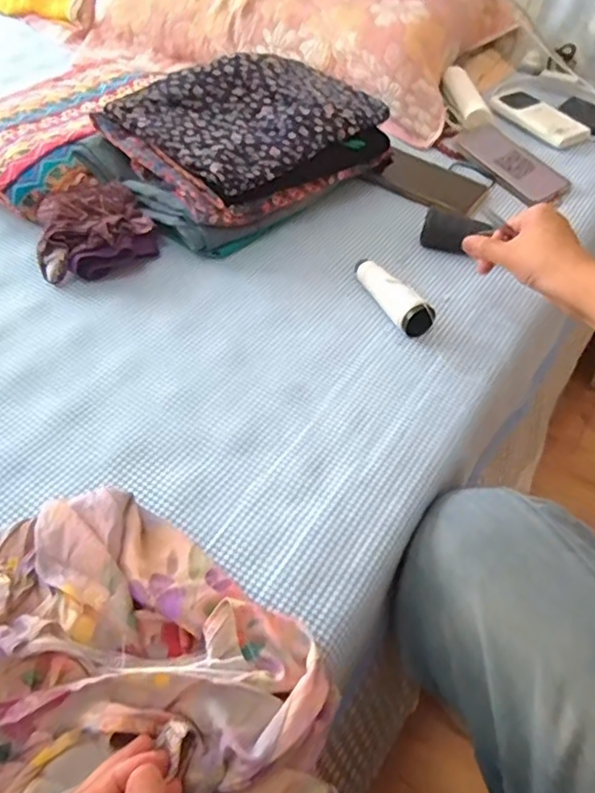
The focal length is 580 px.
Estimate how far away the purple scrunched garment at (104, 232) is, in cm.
65.7
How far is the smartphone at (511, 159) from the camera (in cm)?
78.9
